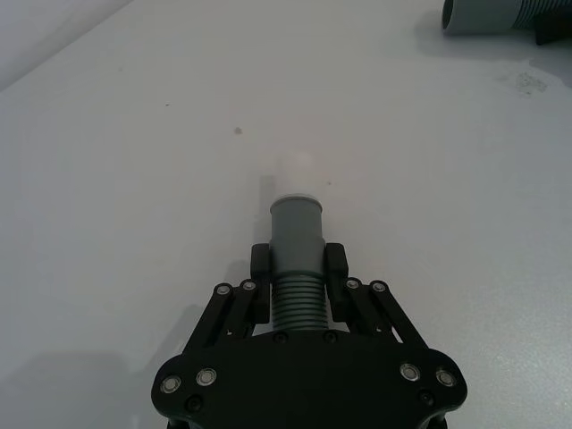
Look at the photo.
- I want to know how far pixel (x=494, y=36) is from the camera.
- 261 mm
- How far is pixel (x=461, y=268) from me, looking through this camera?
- 173 mm
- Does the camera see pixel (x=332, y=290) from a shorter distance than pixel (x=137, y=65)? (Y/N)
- Y
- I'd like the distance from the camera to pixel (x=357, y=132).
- 214 mm
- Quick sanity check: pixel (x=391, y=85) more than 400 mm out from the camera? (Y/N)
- N
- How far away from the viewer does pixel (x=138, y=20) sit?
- 274 mm
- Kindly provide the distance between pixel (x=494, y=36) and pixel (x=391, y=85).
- 101 mm
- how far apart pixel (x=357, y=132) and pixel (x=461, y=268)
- 97 mm
